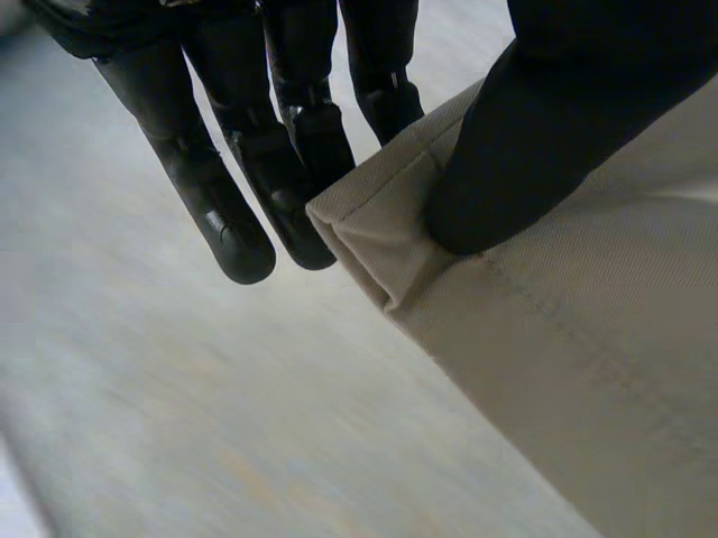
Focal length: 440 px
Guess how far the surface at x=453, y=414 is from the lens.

Around 0.482m

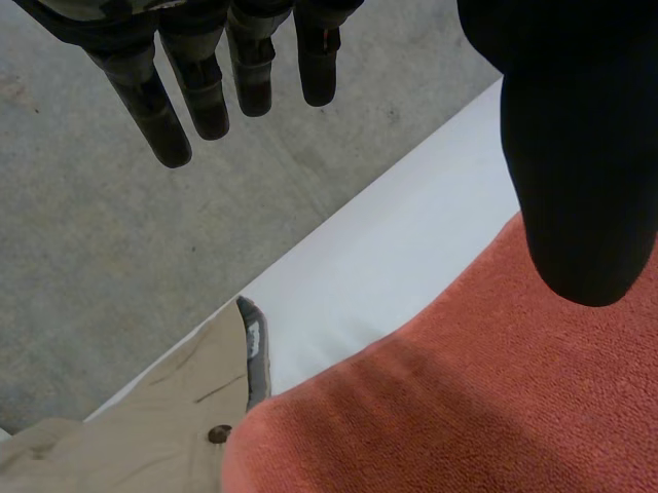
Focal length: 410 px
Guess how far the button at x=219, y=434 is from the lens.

Around 0.286m

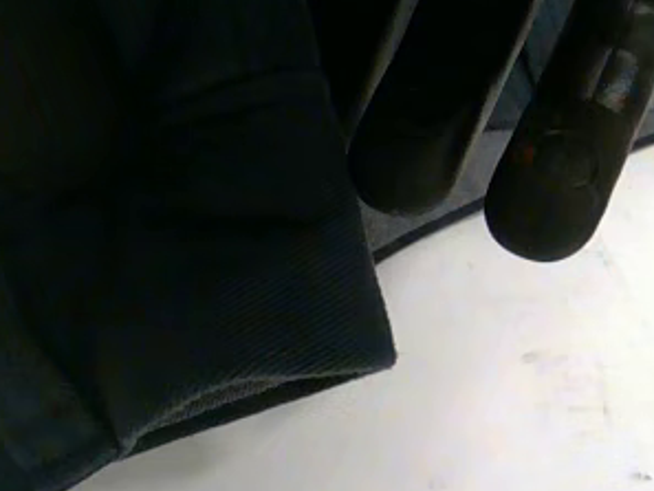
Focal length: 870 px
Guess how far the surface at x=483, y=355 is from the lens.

Around 0.214m

